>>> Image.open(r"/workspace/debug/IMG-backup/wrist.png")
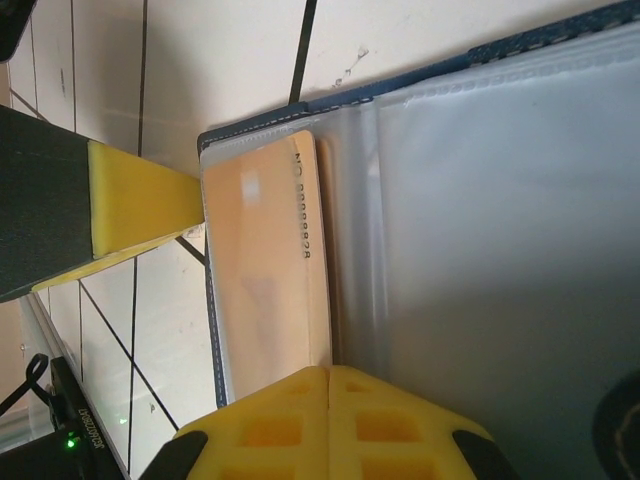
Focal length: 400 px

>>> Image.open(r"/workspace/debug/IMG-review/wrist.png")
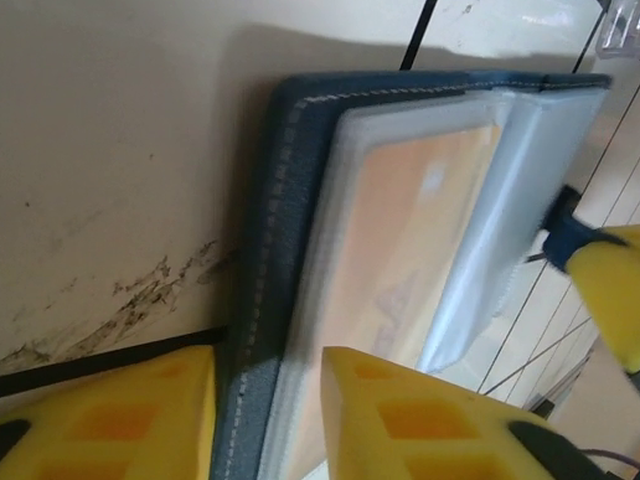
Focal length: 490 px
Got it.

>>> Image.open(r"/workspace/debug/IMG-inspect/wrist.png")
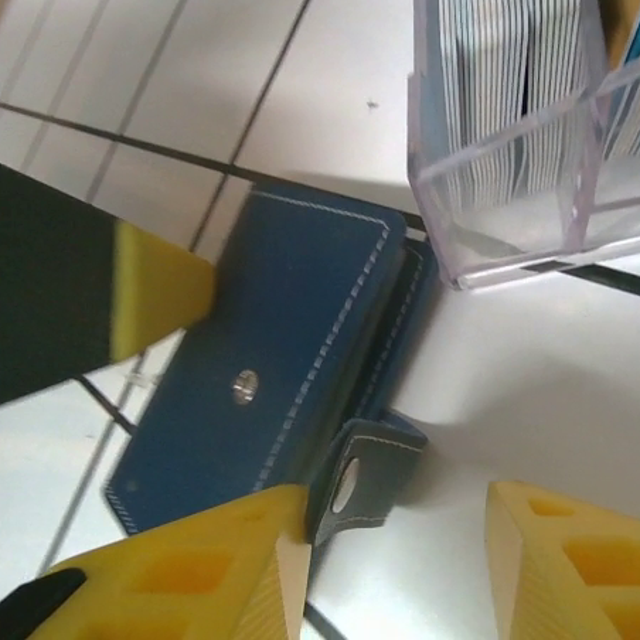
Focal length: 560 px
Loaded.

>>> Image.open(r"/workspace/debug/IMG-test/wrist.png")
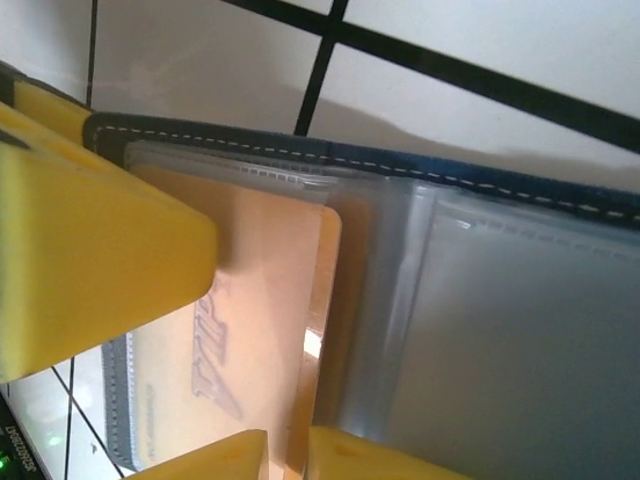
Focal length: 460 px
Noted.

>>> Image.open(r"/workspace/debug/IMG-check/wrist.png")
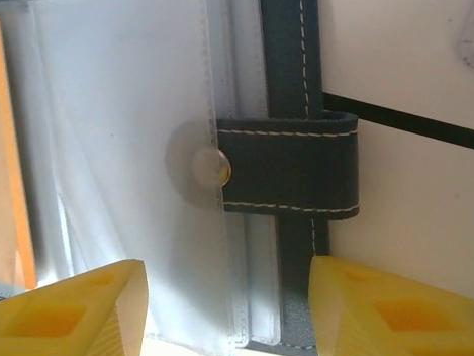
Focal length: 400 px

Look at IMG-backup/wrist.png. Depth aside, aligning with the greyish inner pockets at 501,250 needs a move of 3.2 centimeters to the right and 3.9 centimeters up.
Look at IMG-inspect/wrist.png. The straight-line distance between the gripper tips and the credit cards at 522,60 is 7.5 centimeters.
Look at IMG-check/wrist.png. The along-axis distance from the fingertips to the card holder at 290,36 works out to 2.1 centimeters.
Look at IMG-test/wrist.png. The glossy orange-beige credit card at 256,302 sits 3.2 centimeters from the gripper's fingertips.
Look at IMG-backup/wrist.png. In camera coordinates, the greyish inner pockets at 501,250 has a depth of 7.3 centimeters.
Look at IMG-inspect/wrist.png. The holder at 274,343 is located 6.0 centimeters from the end effector's fingertips.
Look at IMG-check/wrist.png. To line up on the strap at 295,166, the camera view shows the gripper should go up.
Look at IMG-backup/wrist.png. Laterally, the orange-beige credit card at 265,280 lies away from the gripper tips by 1.7 centimeters to the left.
